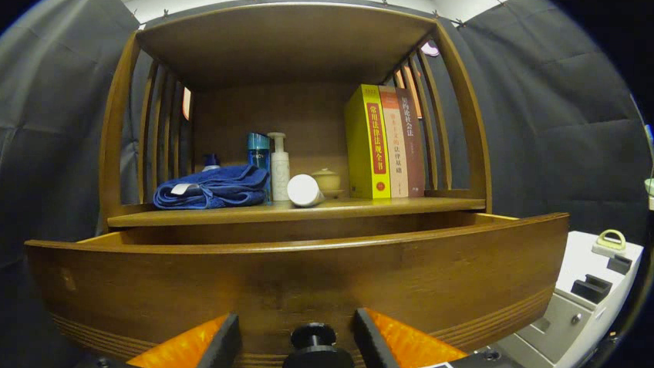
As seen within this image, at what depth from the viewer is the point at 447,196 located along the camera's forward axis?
0.427 meters

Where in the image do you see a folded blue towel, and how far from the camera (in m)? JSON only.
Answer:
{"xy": [211, 188], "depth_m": 0.376}

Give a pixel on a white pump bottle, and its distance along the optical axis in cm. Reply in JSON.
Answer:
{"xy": [279, 166], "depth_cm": 60.9}

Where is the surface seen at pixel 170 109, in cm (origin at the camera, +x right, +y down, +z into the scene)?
(-36.2, -22.1, 49.7)

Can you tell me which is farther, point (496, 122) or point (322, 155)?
point (496, 122)

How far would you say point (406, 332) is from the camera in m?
0.106

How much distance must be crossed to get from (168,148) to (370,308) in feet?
1.805

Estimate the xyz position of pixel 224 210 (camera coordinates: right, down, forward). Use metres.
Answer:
(-0.144, 0.040, 0.333)

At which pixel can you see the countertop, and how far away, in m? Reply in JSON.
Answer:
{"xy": [412, 206], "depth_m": 0.314}

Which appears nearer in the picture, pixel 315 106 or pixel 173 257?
pixel 173 257

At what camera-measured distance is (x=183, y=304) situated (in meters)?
0.129

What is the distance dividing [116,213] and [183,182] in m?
0.137

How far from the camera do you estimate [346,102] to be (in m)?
0.660

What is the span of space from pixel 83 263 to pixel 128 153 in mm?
971

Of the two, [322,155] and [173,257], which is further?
[322,155]

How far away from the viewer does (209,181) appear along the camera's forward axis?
1.302 feet

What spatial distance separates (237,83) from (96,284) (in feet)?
2.300

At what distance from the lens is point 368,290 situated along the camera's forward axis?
14.7cm

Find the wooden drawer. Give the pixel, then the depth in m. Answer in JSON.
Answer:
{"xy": [295, 286], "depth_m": 0.140}

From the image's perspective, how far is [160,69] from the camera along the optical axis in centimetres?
45.0

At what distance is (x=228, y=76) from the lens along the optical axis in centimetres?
61.1

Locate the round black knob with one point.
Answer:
(317, 356)
